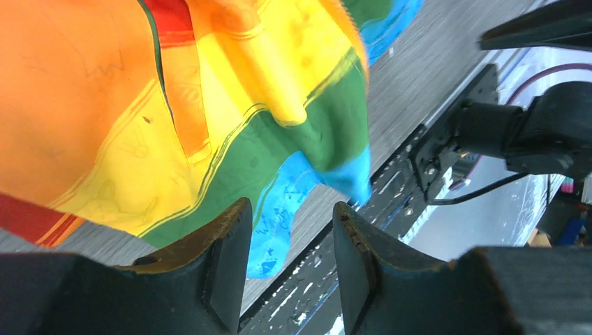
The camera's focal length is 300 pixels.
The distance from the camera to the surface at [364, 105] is 0.195 meters.
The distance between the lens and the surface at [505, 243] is 0.647 meters.
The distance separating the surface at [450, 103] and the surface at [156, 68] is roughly 0.345 meters.
